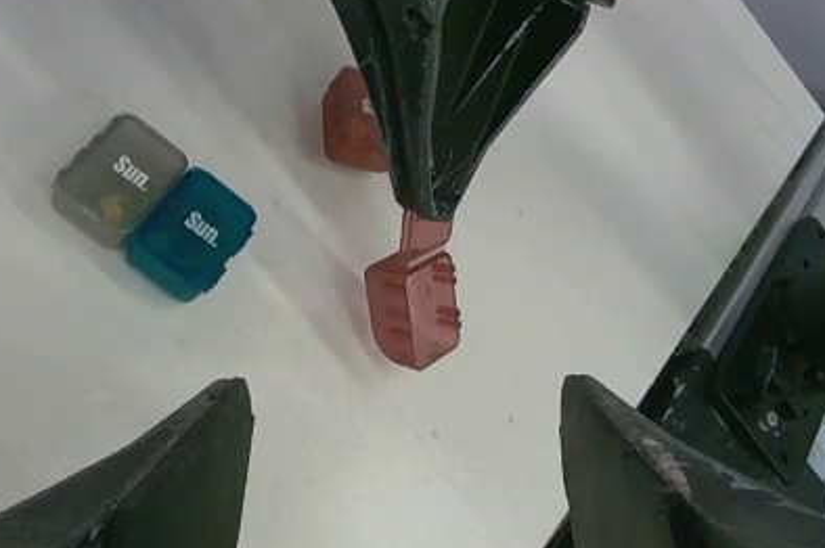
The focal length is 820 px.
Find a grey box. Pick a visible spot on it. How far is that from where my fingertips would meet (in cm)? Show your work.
Where the fingertips would meet: at (401, 392), depth ~ 14.9 cm
Grey box: at (130, 164), depth ~ 26.1 cm
Ahead = object depth - fingertip depth = 26.1 - 14.9 = 11.2 cm
Right of the fingertips ~ -8.9 cm
Down from the fingertips ~ -5.9 cm
Straight-line distance = sqrt(ahead**2 + right**2 + down**2) = sqrt(11.2**2 + (-8.9)**2 + (-5.9)**2) = 15.5 cm
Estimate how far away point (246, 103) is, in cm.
32.4
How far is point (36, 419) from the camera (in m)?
0.238
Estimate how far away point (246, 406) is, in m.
0.143
